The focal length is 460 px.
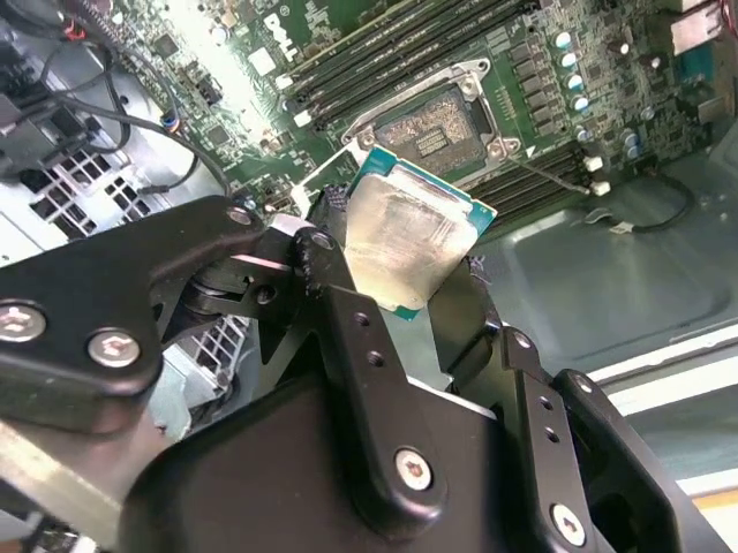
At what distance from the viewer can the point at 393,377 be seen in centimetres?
7.7

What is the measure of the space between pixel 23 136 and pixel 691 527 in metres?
0.30

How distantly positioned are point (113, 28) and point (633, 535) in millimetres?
331

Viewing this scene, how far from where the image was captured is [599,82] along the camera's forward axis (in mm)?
278

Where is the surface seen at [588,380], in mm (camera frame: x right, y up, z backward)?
(56, -27, -115)

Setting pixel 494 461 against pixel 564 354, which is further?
pixel 564 354

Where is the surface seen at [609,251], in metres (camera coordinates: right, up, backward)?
(0.151, 0.014, -0.283)

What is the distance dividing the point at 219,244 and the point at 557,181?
0.910ft

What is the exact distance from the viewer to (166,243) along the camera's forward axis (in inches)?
3.31

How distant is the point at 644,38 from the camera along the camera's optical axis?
0.26 meters

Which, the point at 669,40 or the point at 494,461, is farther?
the point at 669,40

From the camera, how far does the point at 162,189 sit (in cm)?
33.0

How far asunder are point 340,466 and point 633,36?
0.985 feet

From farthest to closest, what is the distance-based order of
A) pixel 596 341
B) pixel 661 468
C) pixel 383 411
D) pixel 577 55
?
pixel 577 55, pixel 596 341, pixel 661 468, pixel 383 411

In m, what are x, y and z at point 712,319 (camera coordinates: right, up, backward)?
(0.161, -0.021, -0.211)

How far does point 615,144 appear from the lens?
0.30 metres

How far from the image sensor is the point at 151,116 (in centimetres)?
30.4

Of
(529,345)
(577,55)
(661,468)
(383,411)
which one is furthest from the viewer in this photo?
(577,55)

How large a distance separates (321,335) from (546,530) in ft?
0.15

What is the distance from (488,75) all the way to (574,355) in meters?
0.17

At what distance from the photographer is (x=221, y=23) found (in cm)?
26.3

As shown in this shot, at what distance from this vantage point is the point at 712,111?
10.32 inches
